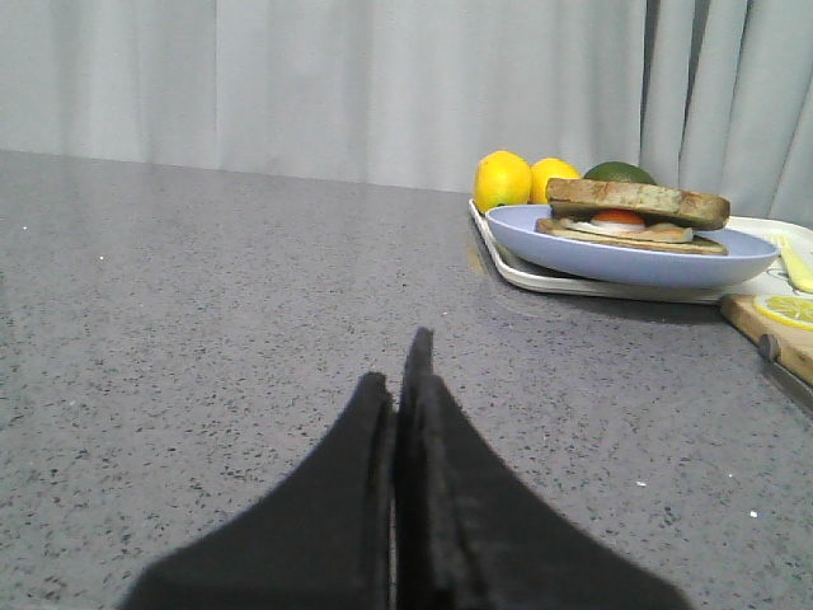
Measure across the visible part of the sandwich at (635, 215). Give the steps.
Physical span ≈ 13.5 cm
Edge pixels: (550, 205), (724, 226)
Span in the image = √((724 - 550)² + (226 - 205)²) = 175 px
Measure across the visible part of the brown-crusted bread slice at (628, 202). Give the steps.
Physical span ≈ 13.6 cm
Edge pixels: (548, 195), (729, 211)
Span in the image = √((729 - 548)² + (211 - 195)²) = 182 px
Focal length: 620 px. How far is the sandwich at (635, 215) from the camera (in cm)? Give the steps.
Depth = focal length × physical span / span in the image = 620 × 13.5 / 175 = 47.8 cm
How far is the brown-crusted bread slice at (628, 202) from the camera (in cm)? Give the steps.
Depth = focal length × physical span / span in the image = 620 × 13.6 / 182 = 46.3 cm
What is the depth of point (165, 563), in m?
0.058
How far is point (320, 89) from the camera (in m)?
0.746
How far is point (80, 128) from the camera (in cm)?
76.0
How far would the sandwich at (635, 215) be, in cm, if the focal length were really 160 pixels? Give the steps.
Depth = focal length × physical span / span in the image = 160 × 13.5 / 175 = 12.3 cm
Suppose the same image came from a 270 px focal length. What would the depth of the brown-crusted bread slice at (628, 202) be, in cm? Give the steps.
Depth = focal length × physical span / span in the image = 270 × 13.6 / 182 = 20.2 cm
